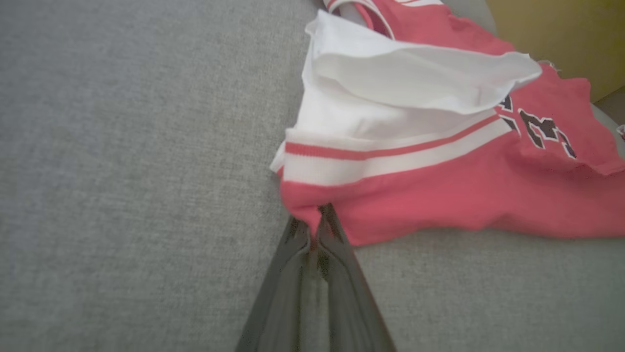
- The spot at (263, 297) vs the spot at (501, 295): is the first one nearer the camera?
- Yes.
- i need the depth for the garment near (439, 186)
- Approximately 123 mm.
